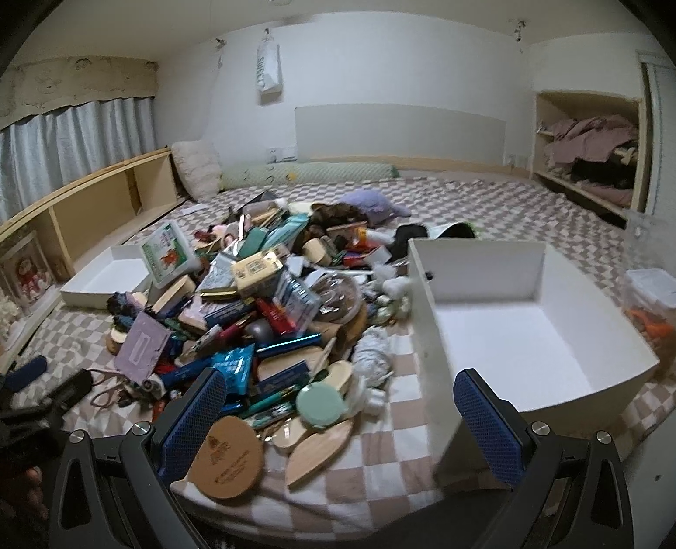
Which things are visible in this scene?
Assorted small items, white boxes, checked bedding, curtains, shelves, pillow
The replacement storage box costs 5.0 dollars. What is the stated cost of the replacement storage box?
The stated cost of the replacement storage box is 5.0 dollars.
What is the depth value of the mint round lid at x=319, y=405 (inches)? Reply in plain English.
About 10.1 in.
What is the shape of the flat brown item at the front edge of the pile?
The flat brown item is round, like a disc.
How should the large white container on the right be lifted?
It should be grasped firmly by its side walls and kept level while being lifted.
